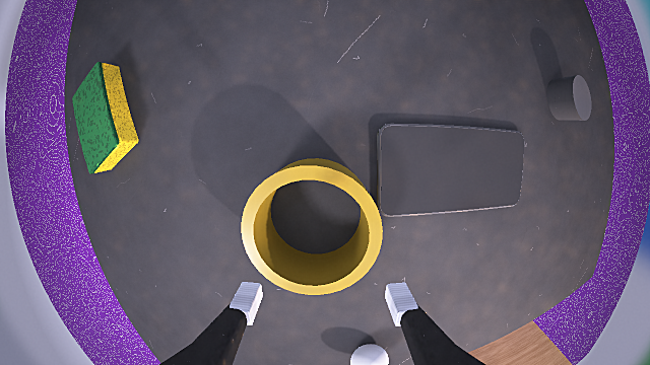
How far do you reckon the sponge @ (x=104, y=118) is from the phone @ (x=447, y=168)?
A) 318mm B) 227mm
A) 318mm
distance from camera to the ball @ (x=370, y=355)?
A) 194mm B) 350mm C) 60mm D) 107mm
A) 194mm
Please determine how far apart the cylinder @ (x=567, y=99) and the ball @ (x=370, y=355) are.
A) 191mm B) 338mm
B) 338mm
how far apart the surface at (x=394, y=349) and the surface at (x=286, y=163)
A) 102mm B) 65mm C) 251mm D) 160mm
C) 251mm
